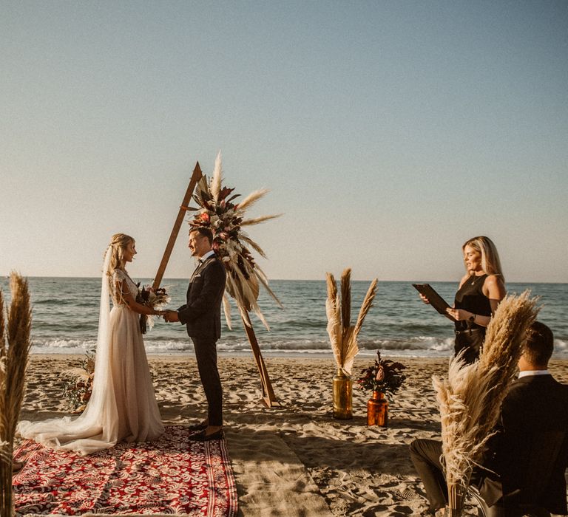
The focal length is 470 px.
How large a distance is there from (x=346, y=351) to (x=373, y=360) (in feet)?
24.8

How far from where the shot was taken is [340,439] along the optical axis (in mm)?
5148

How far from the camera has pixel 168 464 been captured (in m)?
4.22

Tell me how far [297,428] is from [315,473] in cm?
134

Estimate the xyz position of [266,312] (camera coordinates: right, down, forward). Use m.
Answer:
(-0.98, 3.05, 26.33)

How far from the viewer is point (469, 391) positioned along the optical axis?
1730 mm

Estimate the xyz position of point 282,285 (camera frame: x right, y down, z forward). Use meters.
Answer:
(-0.25, 3.69, 64.19)

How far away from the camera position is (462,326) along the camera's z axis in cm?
429

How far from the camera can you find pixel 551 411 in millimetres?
2281

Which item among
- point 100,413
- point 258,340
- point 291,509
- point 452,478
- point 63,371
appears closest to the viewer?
point 452,478

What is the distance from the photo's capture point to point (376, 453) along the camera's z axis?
15.4ft

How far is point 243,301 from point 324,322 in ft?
59.0

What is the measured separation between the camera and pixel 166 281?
65.6m

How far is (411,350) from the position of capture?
54.2ft

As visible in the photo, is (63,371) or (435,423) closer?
(435,423)

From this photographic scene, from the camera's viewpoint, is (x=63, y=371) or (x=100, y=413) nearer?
(x=100, y=413)

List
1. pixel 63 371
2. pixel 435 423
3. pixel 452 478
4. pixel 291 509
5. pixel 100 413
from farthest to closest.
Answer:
pixel 63 371 → pixel 435 423 → pixel 100 413 → pixel 291 509 → pixel 452 478

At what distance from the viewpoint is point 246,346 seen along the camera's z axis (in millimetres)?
15609

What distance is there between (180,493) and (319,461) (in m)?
1.42

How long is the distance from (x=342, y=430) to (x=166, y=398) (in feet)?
9.33

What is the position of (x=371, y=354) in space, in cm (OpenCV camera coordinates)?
(281, 307, 1505)

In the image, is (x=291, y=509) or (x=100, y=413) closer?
(x=291, y=509)

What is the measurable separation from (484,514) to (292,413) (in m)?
4.09
